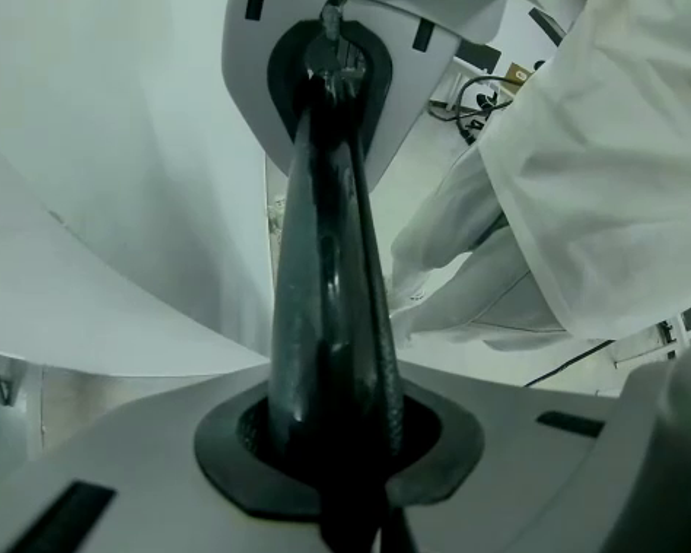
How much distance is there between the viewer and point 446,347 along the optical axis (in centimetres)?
111.1

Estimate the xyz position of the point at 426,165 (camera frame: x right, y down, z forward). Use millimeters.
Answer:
(761, -1000, 1815)

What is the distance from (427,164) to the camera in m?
1.830

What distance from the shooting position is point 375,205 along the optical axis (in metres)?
1.500

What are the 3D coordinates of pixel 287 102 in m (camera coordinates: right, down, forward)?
(-0.028, -0.086, 0.087)

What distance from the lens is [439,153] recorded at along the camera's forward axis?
77.01 inches

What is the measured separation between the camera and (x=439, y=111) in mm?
2334

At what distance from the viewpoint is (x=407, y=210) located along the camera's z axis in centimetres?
153.3

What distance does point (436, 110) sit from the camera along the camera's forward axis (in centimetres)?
233.6

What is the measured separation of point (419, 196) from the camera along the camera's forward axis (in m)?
1.621

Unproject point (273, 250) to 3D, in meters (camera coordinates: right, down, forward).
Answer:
(-0.386, -0.137, 1.132)

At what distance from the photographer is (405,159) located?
179.5cm
